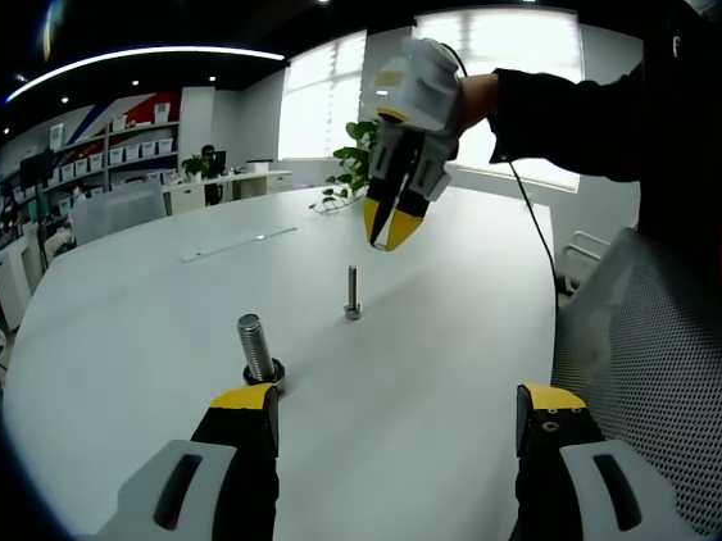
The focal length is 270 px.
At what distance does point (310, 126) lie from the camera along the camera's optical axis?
375.1 cm

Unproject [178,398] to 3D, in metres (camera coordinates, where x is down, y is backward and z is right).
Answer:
(0.108, -0.178, -0.161)

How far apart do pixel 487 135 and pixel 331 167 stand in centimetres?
217.9

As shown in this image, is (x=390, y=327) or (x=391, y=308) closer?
(x=390, y=327)

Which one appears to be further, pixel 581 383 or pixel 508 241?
pixel 508 241

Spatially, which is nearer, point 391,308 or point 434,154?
point 434,154

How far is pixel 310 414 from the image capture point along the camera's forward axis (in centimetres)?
18.5

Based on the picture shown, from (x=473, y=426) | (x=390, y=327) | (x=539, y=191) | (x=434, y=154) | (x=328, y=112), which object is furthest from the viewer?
(x=328, y=112)

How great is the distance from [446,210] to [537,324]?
28.58 inches

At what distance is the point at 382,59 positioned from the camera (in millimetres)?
2615

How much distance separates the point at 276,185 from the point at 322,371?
348.8 cm

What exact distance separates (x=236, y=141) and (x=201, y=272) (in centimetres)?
612.7

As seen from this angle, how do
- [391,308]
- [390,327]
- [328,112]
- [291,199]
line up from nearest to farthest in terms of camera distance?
[390,327] → [391,308] → [291,199] → [328,112]

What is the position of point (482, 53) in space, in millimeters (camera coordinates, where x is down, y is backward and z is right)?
(-2238, -1899, 1167)

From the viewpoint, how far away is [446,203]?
1105 millimetres

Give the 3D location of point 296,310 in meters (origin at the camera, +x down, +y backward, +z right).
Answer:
(0.049, -0.321, -0.078)

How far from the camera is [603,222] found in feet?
5.284

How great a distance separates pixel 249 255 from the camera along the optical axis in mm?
486

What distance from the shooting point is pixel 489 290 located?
38.0cm

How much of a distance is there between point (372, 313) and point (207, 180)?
3.210 metres

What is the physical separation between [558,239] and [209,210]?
253.1 centimetres

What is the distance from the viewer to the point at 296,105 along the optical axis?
3.839 m

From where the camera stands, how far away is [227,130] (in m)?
4.924
